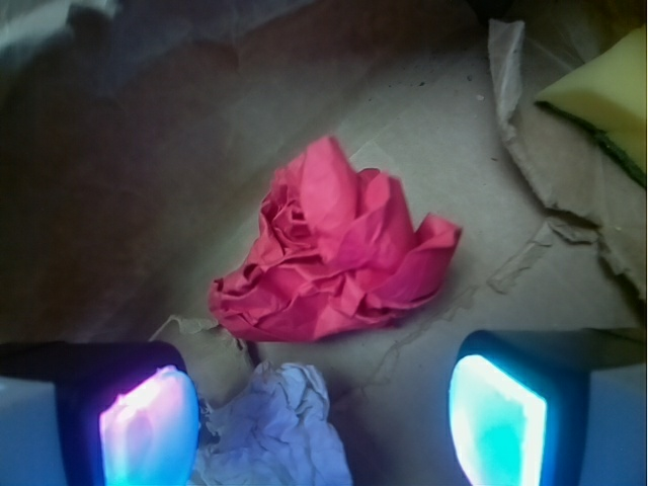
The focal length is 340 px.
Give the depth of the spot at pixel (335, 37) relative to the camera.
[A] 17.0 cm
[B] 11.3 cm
B

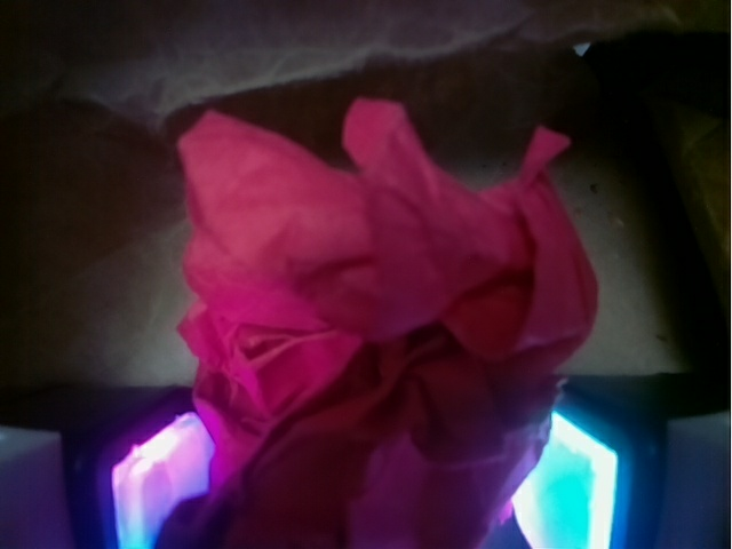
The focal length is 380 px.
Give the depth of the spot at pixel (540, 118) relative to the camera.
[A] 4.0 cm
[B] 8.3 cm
B

